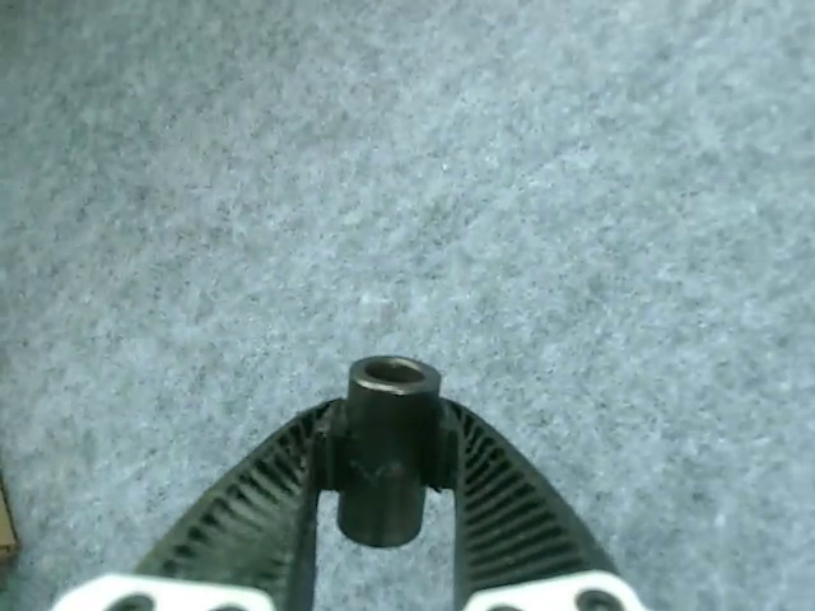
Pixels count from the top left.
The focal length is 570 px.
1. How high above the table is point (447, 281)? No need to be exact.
0 cm
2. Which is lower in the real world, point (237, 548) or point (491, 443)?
point (491, 443)
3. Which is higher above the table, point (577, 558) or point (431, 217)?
point (577, 558)
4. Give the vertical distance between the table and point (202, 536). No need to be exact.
8 cm
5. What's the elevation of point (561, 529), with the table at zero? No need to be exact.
6 cm
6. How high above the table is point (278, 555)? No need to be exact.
8 cm
